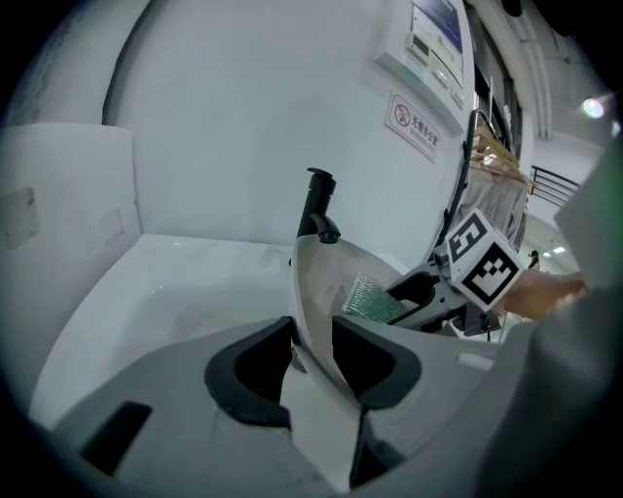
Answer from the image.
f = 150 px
[request] What's the distance from my viewpoint to point (200, 187)? A rough figure will do. Don't use digits.
[reply] two hundred fifty-eight millimetres
[request] Point (315, 122) — depth? A rough figure will do. Don't use digits.
[reply] two hundred sixty-five millimetres
[request] I'm wondering how far point (220, 149) is from point (409, 241). A rough figure will do. Don't use digits.
[reply] six hundred twenty-eight millimetres
[request] Checking: how far is point (192, 172) from my camera right now? A rough figure will do. Don't use digits.
[reply] two hundred thirty-nine millimetres
[request] Which is nearer to the camera, would you say: point (220, 149) or point (409, 241)?
[reply] point (220, 149)
[request] What's the distance to point (192, 138) from the camera position? A rough figure will do. Don't use digits.
[reply] two hundred six millimetres
[request] Point (266, 184) is how far from the camera? A rough figure will do. Don't use digits.
[reply] two hundred ninety-eight millimetres
[request] What distance is there between point (315, 122) and point (192, 138)? A rough figure will do. Don't use digits.
[reply] two hundred sixty-two millimetres
